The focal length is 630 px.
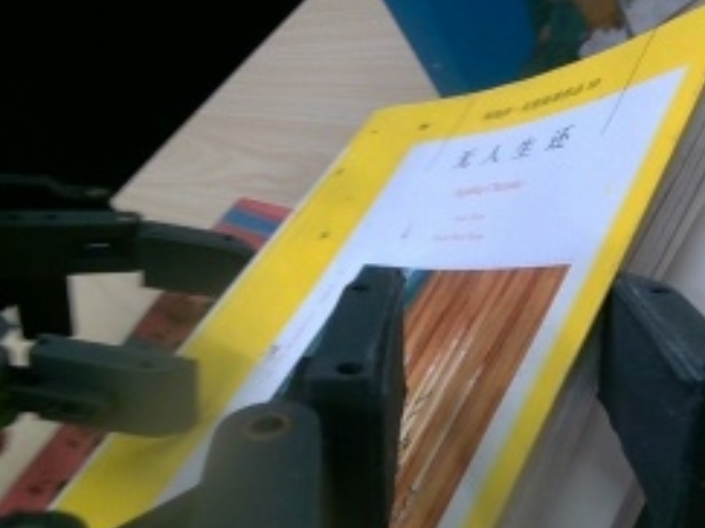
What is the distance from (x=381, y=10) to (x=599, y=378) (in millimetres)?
445

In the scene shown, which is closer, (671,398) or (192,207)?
(671,398)

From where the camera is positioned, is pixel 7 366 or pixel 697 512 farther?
pixel 7 366

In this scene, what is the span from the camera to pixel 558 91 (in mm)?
158

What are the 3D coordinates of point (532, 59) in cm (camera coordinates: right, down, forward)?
(8.0, -9.1, 27.4)

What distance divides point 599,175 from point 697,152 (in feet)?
0.061

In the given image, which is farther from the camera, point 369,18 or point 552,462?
point 369,18

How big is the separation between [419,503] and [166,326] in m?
0.221

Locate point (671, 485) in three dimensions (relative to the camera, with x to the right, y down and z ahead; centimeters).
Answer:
(3.7, 2.6, 6.8)

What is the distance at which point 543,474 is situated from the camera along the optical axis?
0.286 feet

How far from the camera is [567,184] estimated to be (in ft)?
0.389

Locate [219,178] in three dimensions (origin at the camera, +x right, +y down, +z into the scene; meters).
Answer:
(-0.088, -0.058, 0.450)

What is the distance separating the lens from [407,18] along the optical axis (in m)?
0.255

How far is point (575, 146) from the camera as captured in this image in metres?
0.127

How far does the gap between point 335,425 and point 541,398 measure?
3.2 cm

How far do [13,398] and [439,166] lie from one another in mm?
125

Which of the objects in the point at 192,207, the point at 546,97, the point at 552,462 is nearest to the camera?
the point at 552,462

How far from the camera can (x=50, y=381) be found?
0.170 m

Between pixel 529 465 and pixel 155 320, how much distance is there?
247 millimetres

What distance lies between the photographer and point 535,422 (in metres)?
0.084

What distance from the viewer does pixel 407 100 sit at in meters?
0.376

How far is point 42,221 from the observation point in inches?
8.55

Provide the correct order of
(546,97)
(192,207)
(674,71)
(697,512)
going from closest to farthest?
(697,512) → (674,71) → (546,97) → (192,207)
